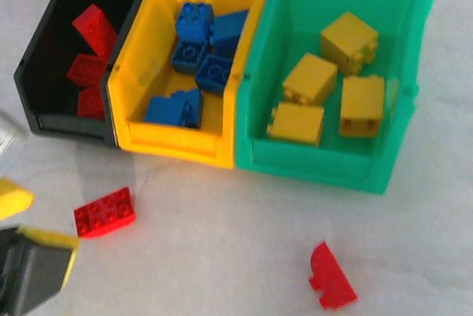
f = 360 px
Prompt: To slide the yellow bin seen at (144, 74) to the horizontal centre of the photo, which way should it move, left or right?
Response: Right

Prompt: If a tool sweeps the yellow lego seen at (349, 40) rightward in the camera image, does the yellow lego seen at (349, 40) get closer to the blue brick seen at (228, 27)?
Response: No

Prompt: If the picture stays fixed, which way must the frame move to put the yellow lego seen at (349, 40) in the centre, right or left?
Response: Right

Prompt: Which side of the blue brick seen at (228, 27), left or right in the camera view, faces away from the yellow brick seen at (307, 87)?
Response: Left

